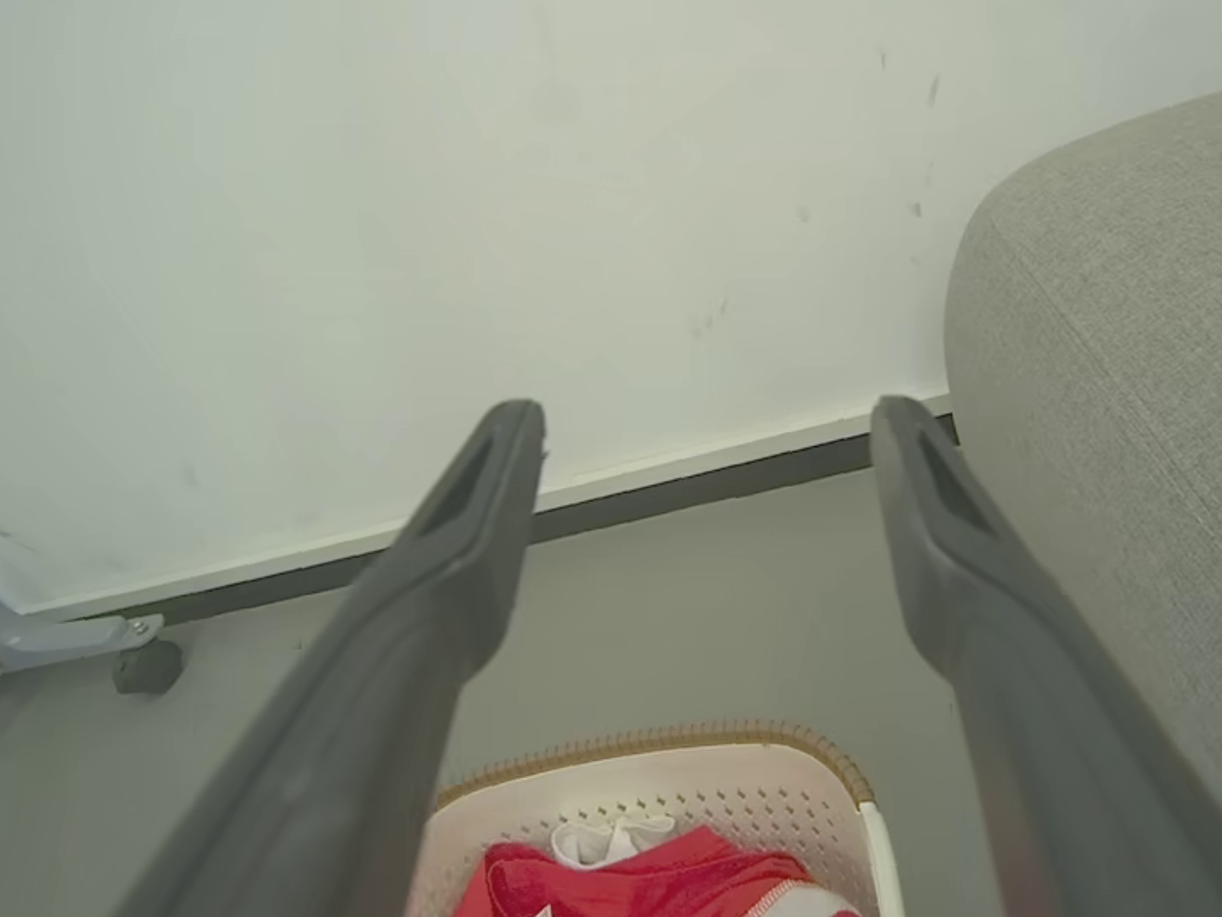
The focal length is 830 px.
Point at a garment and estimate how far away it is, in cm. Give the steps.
Position in the image: (694, 894)
Edge pixels: (468, 887), (819, 887)
Size in pixels = 819 - 468 = 351 px
True size ~ 20.9 cm
Distance = focal length * true size / size in pixels = 830 * 20.9 / 351 = 49.4 cm
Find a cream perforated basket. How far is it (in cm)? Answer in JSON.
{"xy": [755, 780], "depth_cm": 48.4}
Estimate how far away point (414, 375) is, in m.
0.815
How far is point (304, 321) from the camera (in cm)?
77.8
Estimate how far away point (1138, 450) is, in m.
0.317
